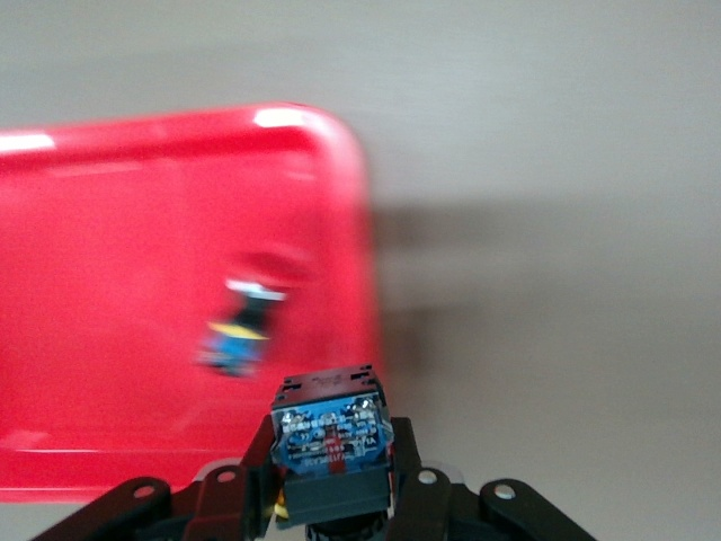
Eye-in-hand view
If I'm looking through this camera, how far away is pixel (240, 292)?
11.8 inches
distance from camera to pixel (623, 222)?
10.4 inches
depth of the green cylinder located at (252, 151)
not visible
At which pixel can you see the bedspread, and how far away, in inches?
no bedspread in view
